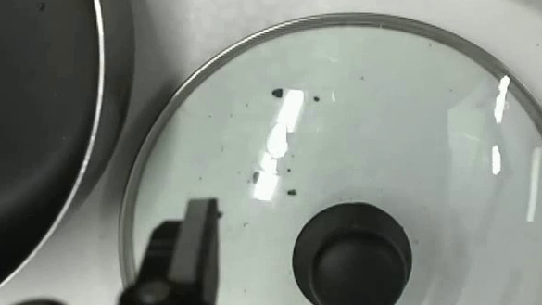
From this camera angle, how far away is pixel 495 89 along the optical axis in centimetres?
35.9

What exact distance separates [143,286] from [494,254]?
0.975 ft

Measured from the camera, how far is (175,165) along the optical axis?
373 mm

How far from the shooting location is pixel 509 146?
36.3cm

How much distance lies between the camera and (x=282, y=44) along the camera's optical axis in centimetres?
35.9

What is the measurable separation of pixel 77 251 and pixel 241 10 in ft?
0.533

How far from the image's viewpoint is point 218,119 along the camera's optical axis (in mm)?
367

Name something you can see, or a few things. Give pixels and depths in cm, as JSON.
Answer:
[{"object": "knob", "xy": [354, 263], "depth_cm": 29.6}]

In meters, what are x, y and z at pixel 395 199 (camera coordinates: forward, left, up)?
(0.371, -0.068, -0.026)

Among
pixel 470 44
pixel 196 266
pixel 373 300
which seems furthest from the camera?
pixel 470 44

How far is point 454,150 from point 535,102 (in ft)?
0.159

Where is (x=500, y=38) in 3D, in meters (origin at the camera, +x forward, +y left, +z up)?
(0.355, -0.120, 0.060)

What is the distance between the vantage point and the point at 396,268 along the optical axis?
0.300 metres

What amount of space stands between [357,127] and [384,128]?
15mm

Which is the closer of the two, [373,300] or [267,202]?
[373,300]

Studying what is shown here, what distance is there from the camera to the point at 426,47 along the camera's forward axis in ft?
1.171

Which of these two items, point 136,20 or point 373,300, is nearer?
point 373,300

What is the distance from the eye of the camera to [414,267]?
37.7 centimetres
